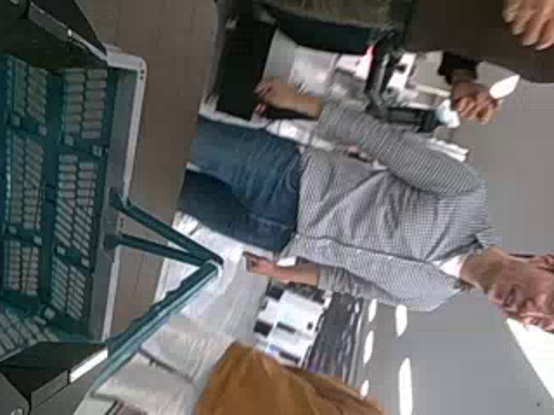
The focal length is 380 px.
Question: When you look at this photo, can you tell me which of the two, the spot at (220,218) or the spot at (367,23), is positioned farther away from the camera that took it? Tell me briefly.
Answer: My answer is the spot at (220,218).

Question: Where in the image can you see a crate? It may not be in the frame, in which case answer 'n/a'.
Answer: (51,173)

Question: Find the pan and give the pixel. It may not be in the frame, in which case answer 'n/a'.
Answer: n/a

